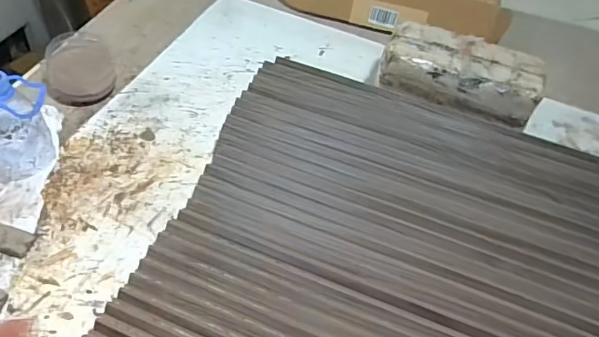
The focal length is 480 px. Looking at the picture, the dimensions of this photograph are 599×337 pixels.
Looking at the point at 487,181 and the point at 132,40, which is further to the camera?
the point at 132,40

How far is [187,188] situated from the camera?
25.52 inches

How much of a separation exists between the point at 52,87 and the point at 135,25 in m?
0.258

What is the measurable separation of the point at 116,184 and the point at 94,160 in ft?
0.184

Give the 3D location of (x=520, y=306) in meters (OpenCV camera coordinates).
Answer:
(0.238, 0.151, 0.546)

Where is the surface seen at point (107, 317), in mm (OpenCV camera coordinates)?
(-195, 150, 467)

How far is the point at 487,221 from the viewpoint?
645mm

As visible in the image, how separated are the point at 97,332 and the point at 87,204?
206 mm

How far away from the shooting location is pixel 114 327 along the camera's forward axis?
461 millimetres

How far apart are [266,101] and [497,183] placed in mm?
348

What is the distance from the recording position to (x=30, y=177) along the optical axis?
61.2cm

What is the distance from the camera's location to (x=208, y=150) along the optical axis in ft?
2.318

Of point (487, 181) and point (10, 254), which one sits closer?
point (10, 254)

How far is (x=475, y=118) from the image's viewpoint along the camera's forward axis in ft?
2.559

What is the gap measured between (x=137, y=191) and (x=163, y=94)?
205mm

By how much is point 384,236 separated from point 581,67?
730 mm

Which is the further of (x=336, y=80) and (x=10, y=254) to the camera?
(x=336, y=80)

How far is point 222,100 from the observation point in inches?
30.96

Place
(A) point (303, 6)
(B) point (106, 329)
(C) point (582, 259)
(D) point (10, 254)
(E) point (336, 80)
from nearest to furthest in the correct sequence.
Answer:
(B) point (106, 329)
(D) point (10, 254)
(C) point (582, 259)
(E) point (336, 80)
(A) point (303, 6)

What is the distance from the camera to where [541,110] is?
0.880 meters

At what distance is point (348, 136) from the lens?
2.357 ft

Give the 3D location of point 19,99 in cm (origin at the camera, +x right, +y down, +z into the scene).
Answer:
(-34.9, -8.6, 57.6)

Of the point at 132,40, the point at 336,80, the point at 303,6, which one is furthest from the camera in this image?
the point at 303,6
